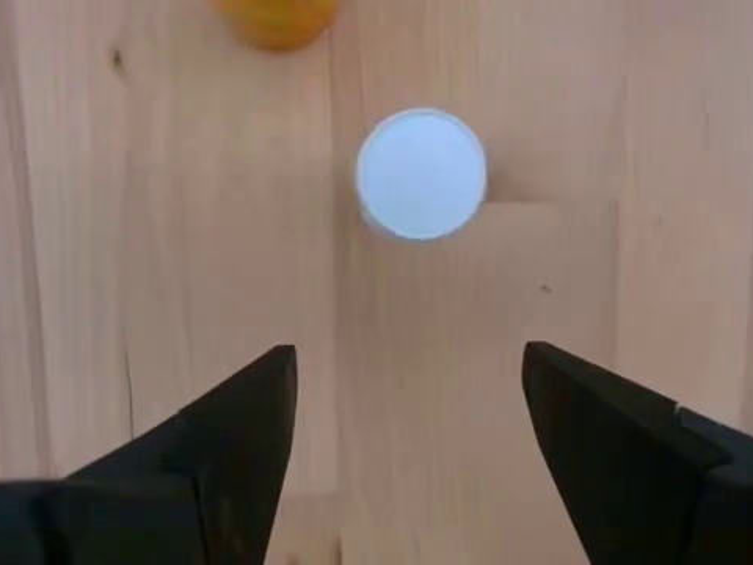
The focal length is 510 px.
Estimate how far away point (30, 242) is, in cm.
16.2
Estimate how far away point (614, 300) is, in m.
0.17
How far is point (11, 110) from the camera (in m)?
0.16
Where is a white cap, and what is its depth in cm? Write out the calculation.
Pixel: (421, 164)
Edge pixels: (421, 109), (421, 239)
Size in pixels = 239 - 109 = 130 px
Physical size ~ 2.7 cm
Depth = focal length * physical size / size in pixels = 510 * 2.7 / 130 = 10.6 cm
